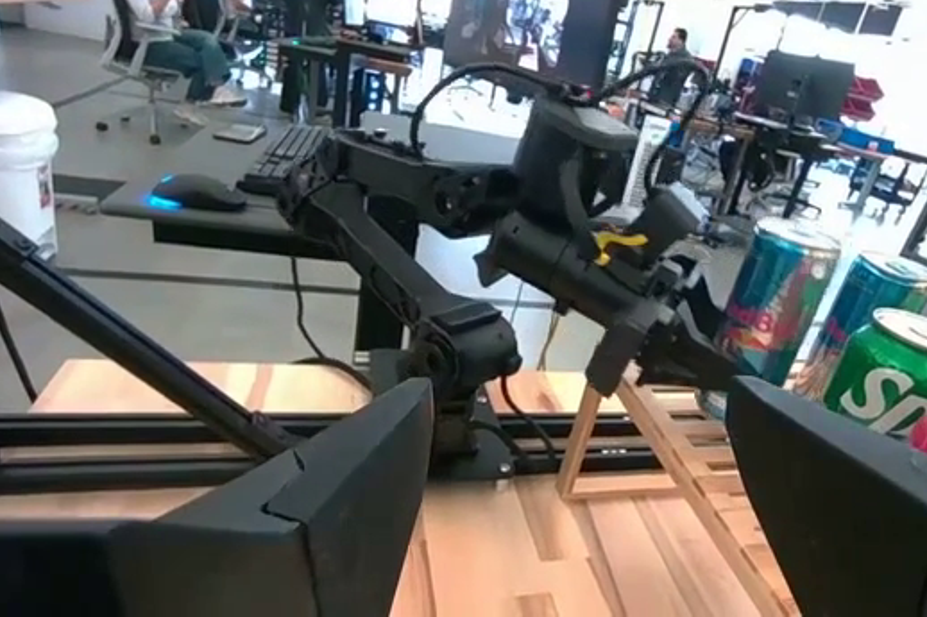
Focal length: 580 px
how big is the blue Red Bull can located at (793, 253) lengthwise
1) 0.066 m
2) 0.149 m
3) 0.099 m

3) 0.099 m

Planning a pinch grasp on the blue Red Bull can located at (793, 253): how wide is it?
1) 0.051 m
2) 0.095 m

1) 0.051 m

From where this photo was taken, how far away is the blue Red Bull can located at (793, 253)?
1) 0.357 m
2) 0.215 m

1) 0.357 m

